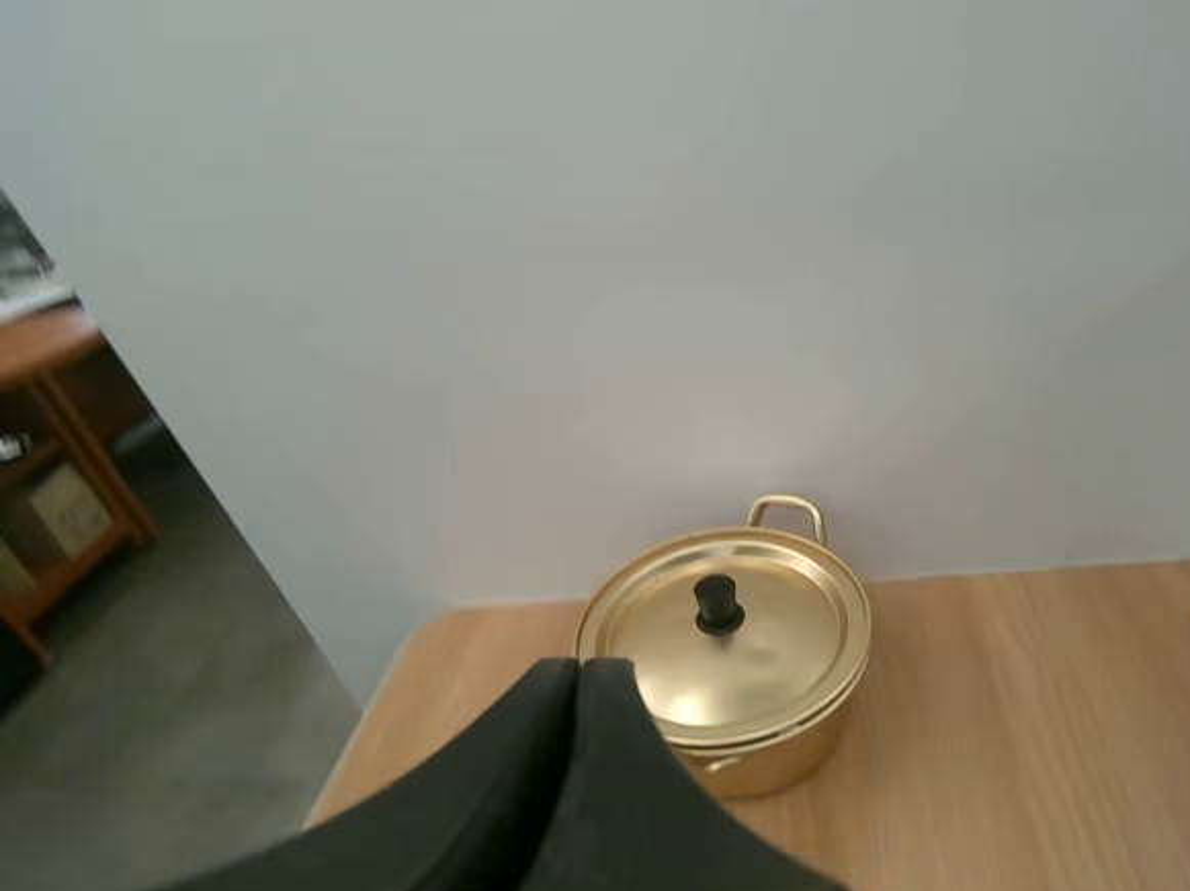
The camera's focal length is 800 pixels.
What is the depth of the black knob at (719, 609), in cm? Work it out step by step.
Physical span: about 3.5 cm
Opposite edges: (717, 574), (721, 635)
Apparent span = sqrt((721 - 717)^2 + (635 - 574)^2) = 61 px
Distance from the camera = focal length * physical span / apparent span = 800 * 3.5 / 61 = 45.9 cm
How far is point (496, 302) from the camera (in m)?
0.478
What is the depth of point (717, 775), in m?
0.416
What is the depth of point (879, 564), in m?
0.559
